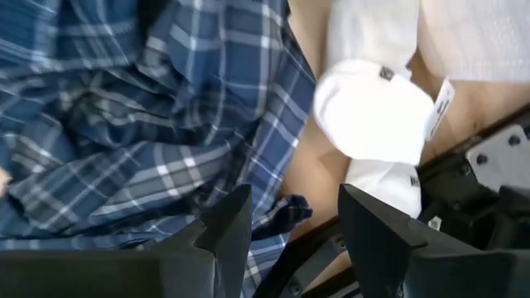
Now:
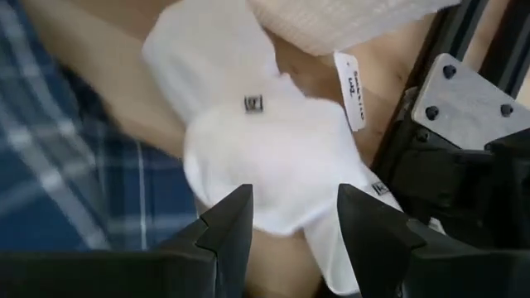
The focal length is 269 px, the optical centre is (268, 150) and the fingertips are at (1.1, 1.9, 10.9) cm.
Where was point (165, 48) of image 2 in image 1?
[353, 6]
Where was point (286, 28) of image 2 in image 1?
[427, 41]
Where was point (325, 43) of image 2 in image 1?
[445, 67]
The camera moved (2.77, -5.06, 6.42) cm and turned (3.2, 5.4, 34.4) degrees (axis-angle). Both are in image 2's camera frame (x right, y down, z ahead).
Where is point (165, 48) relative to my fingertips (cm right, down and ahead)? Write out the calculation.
In image 1: (353, 6)
Lens distortion: small
With the camera's turn undone = (353, 6) rotated by (-3.2, -5.4, -34.4) degrees = (238, 11)
Shift in x = 238 - 165 = 73 px
Pixels from centre = 238 - 268 = -30 px
Depth = (focal length * move right - pixels from centre * move ahead) / shift = (269 * 2.77 - (-30) * 6.42) / 73 = (745.13 - (-192.6)) / 73 = 937.73 / 73 = 12.8 cm
Right of the camera = (x - centre x) * depth / focal length = (165 - 268) * 12.8 / 269 = -4.9 cm
Down from the camera = (y - centre y) * depth / focal length = (48 - 150) * 12.8 / 269 = -4.9 cm
Offset = (right, down, depth) - fingertips = (-4.9, -4.9, 12.8) - (1.1, 1.9, 10.9) = (-6.0, -6.8, 1.9) cm
Between the fingers? no
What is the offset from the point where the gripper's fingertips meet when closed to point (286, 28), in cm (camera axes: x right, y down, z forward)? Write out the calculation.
In image 1: (427, 41)
Lens distortion: small
With the camera's turn undone = (427, 41) rotated by (-3.2, -5.4, -34.4) degrees = (314, 2)
Shift in x = 314 - 286 = 28 px
Pixels from centre = 314 - 268 = 46 px
Depth = (focal length * move right - pixels from centre * move ahead) / shift = (269 * 2.77 - 46 * 6.42) / 28 = (745.13 - 295.32) / 28 = 449.81 / 28 = 16.1 cm
Right of the camera = (x - centre x) * depth / focal length = (286 - 268) * 16.1 / 269 = 1.1 cm
Down from the camera = (y - centre y) * depth / focal length = (28 - 150) * 16.1 / 269 = -7.3 cm
Offset = (right, down, depth) - fingertips = (1.1, -7.3, 16.1) - (1.1, 1.9, 10.9) = (0.0, -9.2, 5.2) cm
Between the fingers? no
